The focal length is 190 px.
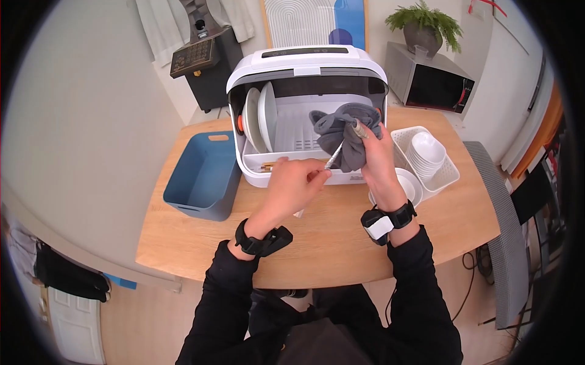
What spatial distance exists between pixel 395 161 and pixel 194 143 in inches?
22.89

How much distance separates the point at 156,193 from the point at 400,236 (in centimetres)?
71.5

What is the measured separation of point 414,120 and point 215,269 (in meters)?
0.818

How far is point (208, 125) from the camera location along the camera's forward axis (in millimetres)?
726

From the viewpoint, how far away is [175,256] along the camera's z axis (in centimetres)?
41.1

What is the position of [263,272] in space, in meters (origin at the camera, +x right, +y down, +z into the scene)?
(-0.050, 0.211, 0.375)

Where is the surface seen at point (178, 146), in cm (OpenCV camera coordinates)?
(-43.6, -12.8, 66.7)

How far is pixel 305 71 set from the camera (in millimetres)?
303

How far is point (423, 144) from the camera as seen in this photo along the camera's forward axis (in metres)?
0.379

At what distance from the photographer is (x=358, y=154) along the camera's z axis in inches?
10.90

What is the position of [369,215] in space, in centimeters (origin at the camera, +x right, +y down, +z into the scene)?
(13.8, 6.3, 28.0)

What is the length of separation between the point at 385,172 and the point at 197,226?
0.463 m

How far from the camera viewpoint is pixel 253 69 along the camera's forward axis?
337mm

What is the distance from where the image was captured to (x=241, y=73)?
0.347 m

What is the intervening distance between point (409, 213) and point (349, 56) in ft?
1.042

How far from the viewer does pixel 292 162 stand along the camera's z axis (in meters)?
0.272

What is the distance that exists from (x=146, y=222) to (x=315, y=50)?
69.2 centimetres

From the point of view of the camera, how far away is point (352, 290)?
21.35 inches
